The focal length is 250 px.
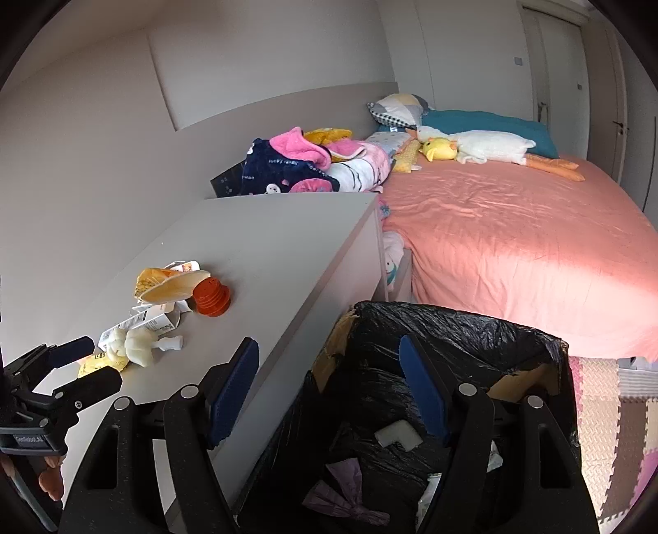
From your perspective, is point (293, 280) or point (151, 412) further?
point (293, 280)

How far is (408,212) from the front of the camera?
836mm

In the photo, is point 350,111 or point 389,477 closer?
point 389,477

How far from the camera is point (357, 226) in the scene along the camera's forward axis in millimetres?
349

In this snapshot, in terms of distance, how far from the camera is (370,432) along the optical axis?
375 millimetres

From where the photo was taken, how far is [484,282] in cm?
69.9

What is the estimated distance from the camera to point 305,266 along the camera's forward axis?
297mm

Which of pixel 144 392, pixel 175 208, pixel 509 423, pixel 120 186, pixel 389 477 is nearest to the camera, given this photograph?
pixel 509 423

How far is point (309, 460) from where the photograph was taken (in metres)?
0.293

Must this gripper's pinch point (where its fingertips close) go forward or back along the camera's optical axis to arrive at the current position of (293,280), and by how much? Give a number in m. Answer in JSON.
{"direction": "forward", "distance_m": 0.153}

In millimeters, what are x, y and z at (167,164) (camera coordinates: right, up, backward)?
(-408, 284, -495)

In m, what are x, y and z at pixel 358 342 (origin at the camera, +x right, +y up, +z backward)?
(0.046, -0.101, -0.378)

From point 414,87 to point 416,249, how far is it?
2.400 m

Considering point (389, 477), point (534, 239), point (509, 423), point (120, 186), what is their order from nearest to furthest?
point (509, 423)
point (389, 477)
point (120, 186)
point (534, 239)

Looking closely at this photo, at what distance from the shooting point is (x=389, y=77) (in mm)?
1879

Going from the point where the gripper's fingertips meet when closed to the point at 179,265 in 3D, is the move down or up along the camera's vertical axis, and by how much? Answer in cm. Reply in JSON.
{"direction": "up", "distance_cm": 5.1}

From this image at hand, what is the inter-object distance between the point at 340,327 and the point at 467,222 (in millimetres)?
674

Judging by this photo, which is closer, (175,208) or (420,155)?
(175,208)

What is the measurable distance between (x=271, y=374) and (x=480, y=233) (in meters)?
0.761

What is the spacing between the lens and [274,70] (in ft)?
2.349

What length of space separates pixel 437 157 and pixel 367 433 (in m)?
1.345

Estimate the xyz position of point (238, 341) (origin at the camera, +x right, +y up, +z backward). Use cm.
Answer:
(-9.0, -6.4, -23.3)

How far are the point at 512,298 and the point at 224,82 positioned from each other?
1.149 m

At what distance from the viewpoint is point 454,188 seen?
937 mm

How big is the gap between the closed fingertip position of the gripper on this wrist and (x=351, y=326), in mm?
226

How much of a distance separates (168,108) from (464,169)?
1.285m

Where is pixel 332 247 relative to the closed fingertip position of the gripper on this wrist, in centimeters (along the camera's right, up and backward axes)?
(0.3, 7.3, -18.4)
